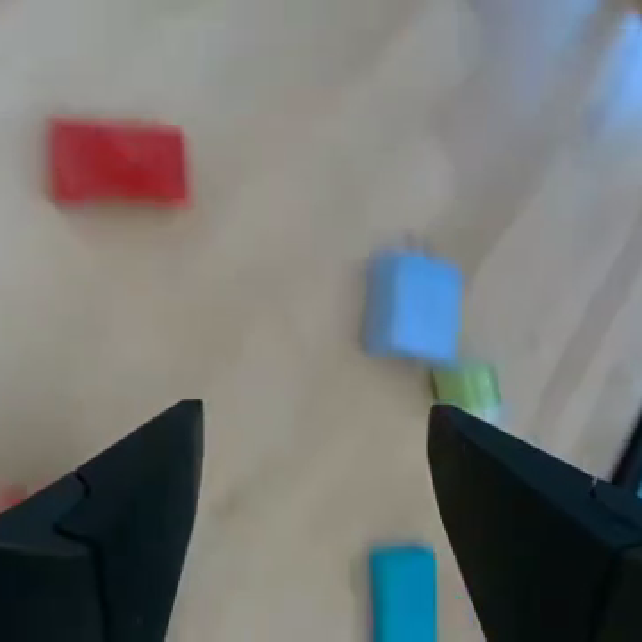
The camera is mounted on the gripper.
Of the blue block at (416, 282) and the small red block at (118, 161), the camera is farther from the blue block.
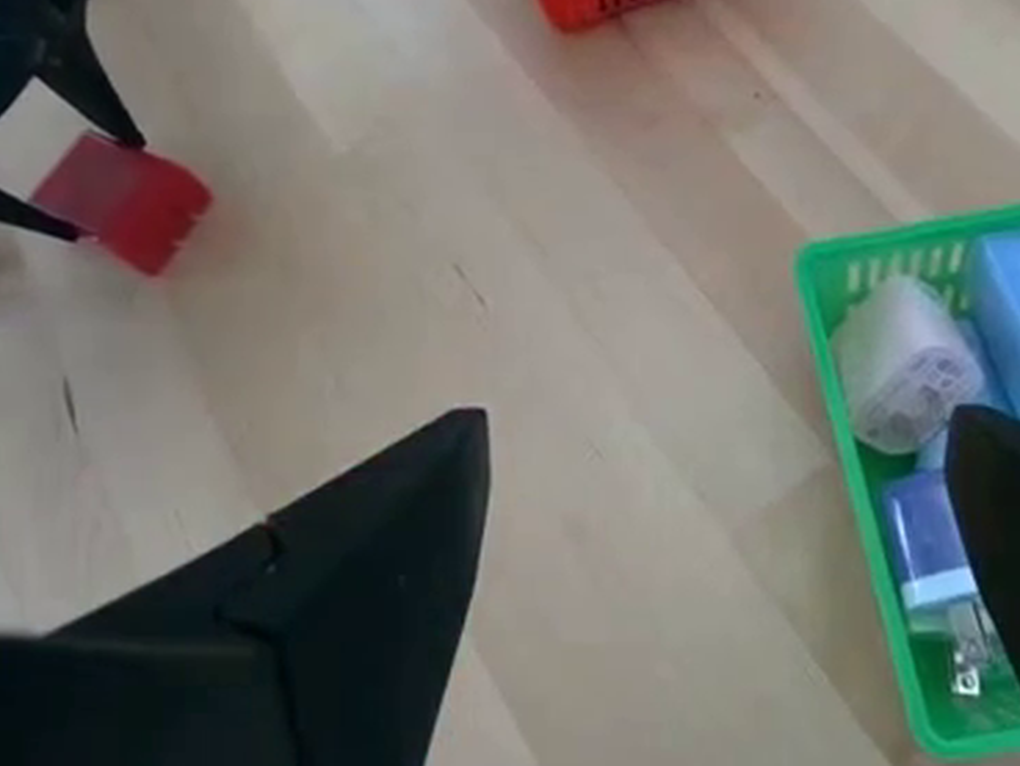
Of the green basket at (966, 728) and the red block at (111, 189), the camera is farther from the red block.
